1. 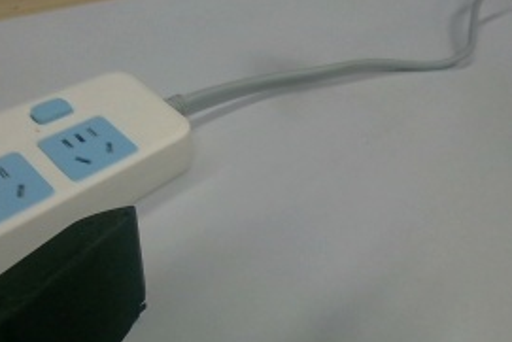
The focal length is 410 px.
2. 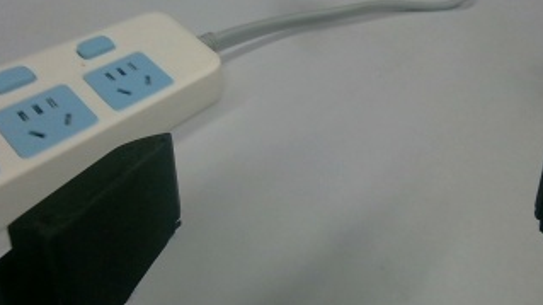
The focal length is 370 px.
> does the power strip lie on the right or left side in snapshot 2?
left
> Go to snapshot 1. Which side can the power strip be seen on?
left
